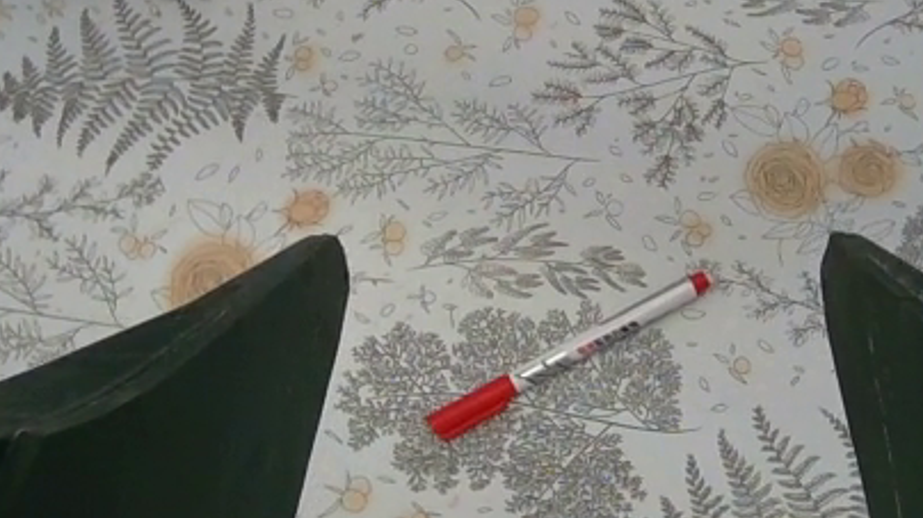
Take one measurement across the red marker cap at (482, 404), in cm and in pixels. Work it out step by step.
Actual span ≈ 4.0 cm
Endpoints: (432, 431), (515, 387)
Apparent span = √((515 − 432)² + (431 − 387)²) = 94 px
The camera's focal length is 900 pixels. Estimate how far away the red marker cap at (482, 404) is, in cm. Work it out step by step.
Depth = focal length × actual span ÷ apparent span = 900 × 4.0 ÷ 94 = 38.3 cm
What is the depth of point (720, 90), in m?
0.456
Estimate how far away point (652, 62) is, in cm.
46.2
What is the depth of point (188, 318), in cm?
10.5
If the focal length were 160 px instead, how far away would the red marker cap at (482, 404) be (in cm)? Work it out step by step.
Depth = focal length × actual span ÷ apparent span = 160 × 4.0 ÷ 94 = 6.8 cm
